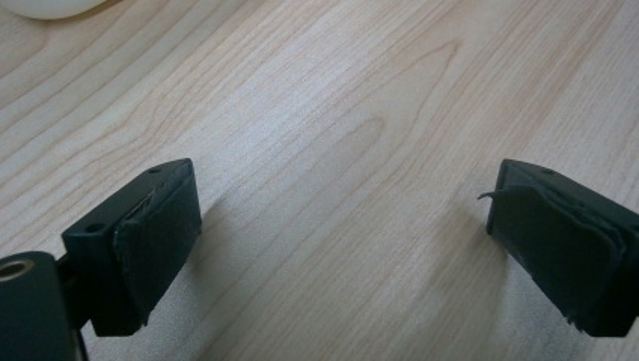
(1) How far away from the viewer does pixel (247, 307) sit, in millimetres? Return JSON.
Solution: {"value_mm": 89}
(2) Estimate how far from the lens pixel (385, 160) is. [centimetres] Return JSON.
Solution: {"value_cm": 11}
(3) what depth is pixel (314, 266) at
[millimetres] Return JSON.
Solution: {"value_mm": 94}
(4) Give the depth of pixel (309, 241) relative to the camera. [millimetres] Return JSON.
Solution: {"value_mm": 97}
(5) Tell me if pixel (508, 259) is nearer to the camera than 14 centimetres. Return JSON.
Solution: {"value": true}
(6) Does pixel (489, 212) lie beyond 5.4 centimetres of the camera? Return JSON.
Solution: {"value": true}
